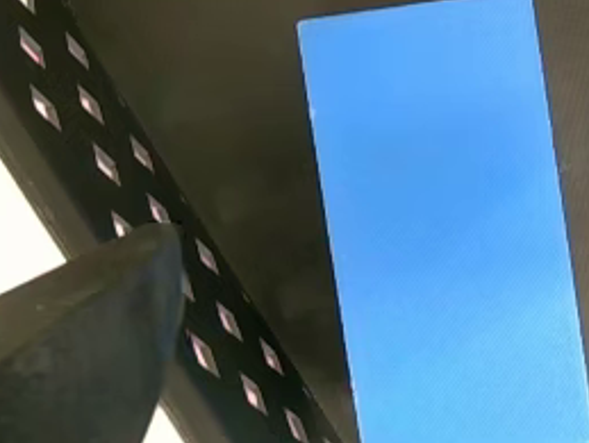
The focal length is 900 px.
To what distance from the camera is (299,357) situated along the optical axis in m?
0.199

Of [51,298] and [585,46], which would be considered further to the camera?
[585,46]

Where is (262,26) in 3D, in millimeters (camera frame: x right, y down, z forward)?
(-7, -42, 191)

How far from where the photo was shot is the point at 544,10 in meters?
0.186

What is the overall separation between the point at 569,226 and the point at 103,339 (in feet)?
0.420

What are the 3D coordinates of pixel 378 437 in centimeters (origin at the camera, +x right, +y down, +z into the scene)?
(1.5, 3.6, 15.4)

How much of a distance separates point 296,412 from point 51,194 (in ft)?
0.232

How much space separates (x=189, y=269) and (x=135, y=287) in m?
0.077

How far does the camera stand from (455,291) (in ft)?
0.490

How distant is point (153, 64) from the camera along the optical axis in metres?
0.194

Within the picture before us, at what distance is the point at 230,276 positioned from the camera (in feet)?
0.642

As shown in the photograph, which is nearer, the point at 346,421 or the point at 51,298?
the point at 51,298

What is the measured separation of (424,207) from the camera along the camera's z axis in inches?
5.83

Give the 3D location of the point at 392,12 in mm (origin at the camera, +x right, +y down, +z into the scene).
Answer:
(16, -35, 145)

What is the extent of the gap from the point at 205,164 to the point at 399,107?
6.1 cm

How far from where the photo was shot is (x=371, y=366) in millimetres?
152

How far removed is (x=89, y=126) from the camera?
0.168m

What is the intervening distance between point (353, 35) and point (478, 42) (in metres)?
0.021

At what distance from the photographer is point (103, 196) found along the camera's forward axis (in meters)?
0.154

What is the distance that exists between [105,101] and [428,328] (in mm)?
82
